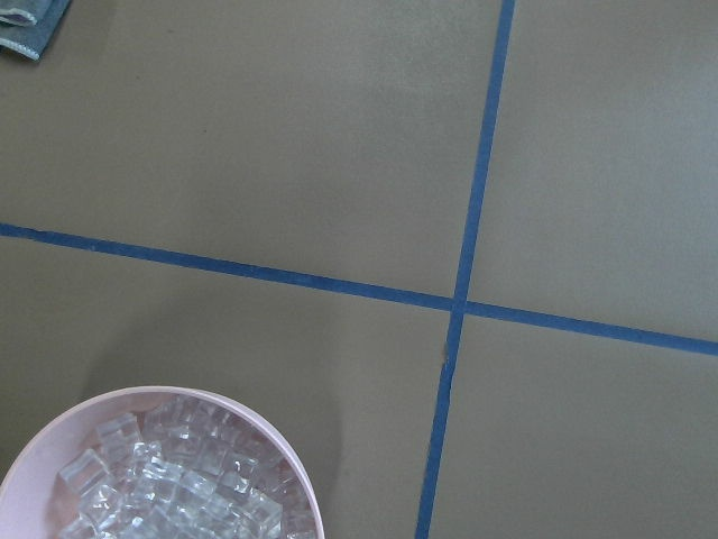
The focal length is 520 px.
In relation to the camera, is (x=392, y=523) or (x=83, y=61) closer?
(x=392, y=523)

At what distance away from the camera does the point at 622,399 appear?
1.287 ft

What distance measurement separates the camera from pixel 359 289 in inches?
15.81

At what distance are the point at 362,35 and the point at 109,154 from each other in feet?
0.732

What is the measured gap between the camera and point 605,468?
0.390 metres

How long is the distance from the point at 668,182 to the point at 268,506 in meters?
0.376

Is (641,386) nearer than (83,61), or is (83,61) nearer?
(641,386)

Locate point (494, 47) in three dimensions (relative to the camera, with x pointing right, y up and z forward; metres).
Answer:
(0.106, 0.174, 0.410)

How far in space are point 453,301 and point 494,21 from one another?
0.224 m

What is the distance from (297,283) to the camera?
0.403m

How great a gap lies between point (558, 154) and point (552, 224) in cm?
5.5

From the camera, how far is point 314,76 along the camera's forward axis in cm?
41.2

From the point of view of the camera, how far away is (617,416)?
1.285 feet

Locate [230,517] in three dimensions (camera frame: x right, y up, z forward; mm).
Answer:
(-83, -160, 333)

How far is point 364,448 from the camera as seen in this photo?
39.5 centimetres

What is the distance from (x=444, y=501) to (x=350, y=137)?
28.8 cm

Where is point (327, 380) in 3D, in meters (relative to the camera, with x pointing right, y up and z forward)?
(-0.026, -0.086, 0.398)

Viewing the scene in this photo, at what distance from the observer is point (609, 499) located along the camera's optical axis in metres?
0.389

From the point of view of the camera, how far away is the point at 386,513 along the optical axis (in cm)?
39.2

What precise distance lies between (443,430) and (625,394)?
0.460 feet
